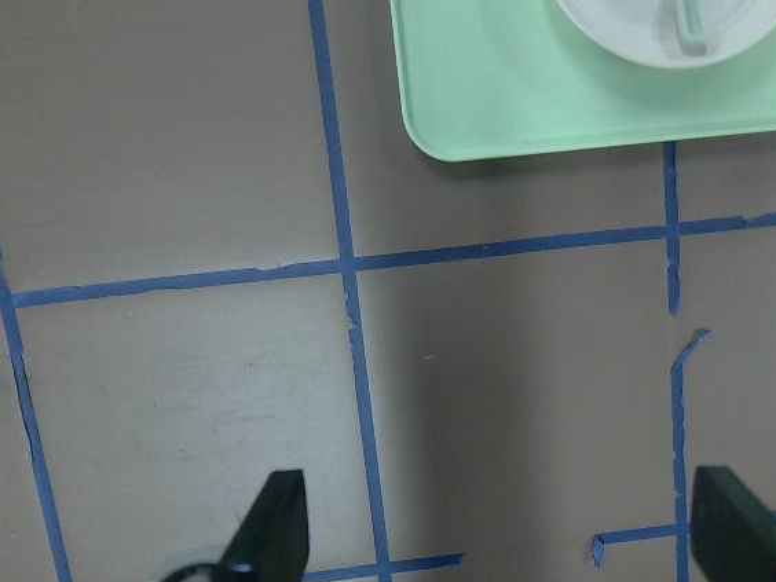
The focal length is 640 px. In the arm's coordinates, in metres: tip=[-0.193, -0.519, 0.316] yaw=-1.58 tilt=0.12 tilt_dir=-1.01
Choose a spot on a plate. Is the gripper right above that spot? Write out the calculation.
Plate: pixel (634, 28)
Spot straight below the gripper: (435, 320)
Error right in the picture: about 0.140 m
Error up in the picture: about 0.199 m
Picture right, in the arm's axes = (cos(yaw), sin(yaw)) = (cos(-1.58), sin(-1.58)) = (-0.009, -1.000)
Picture up, in the arm's axes = (-sin(yaw), cos(yaw)) = (1.000, -0.009)
Move = error right * picture right + error up * picture up = 0.140 * (-0.009, -1.000) + 0.199 * (1.000, -0.009) = (0.198, -0.142) m
New position = tip + move = (-0.193, -0.519) + (0.198, -0.142) = (0.005, -0.661) m
Distance to move = sqrt(0.198^2 + (-0.142)^2) = 0.244 m
Lined up (within 0.02 m)? 0.244 >= 0.02, so no
